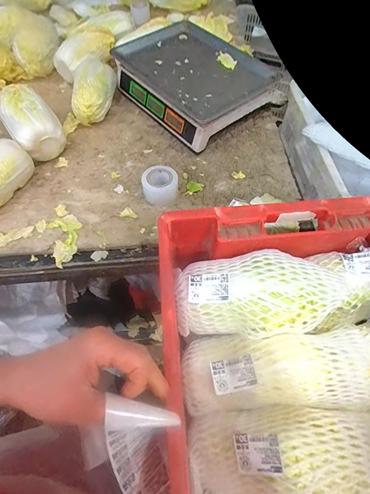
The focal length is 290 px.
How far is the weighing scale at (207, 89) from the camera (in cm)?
70.1
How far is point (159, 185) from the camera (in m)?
0.54
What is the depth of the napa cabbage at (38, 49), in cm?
78.2
